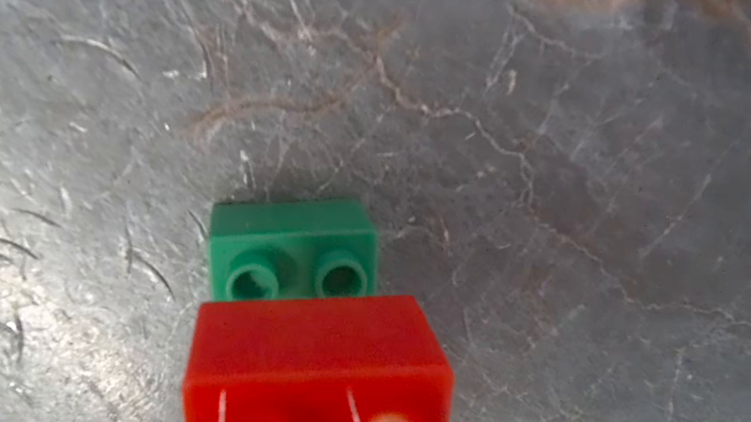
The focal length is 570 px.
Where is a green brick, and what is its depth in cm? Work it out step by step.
Pixel: (282, 250)
Opposite edges: (209, 253), (376, 247)
Span in the image = √((376 − 209)² + (253 − 247)²) = 167 px
Real span ≈ 3.2 cm
Distance from the camera = focal length × real span ÷ span in the image = 570 × 3.2 ÷ 167 = 10.9 cm
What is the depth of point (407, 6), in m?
0.109
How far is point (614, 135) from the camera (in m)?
0.123
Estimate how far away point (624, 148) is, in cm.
12.4
